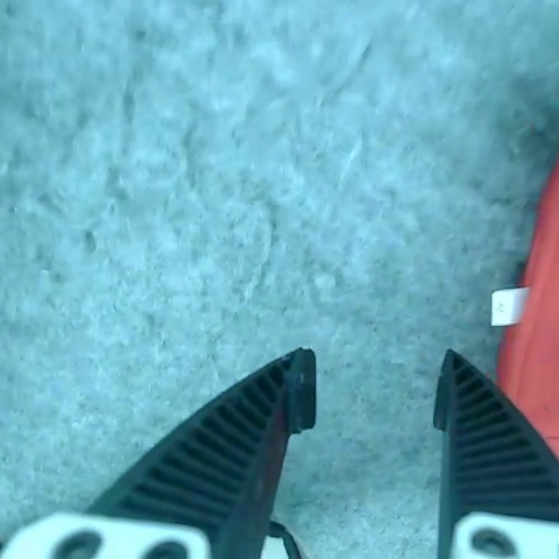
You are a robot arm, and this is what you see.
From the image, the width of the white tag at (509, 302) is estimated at 13 mm.
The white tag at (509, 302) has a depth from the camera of 219 mm.
